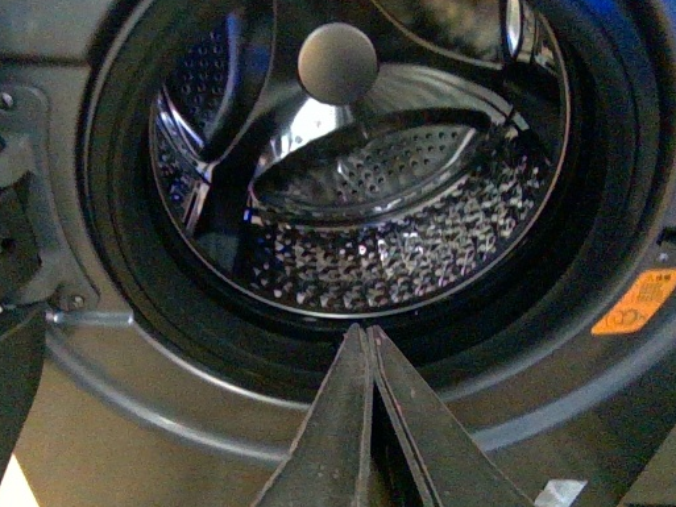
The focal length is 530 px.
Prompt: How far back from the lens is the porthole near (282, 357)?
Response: about 426 millimetres

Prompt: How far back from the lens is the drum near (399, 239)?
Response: about 798 millimetres

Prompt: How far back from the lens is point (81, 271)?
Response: about 322 millimetres

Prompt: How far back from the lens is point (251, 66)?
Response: about 713 millimetres

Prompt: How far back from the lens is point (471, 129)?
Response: about 798 millimetres

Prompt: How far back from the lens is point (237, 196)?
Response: about 814 millimetres

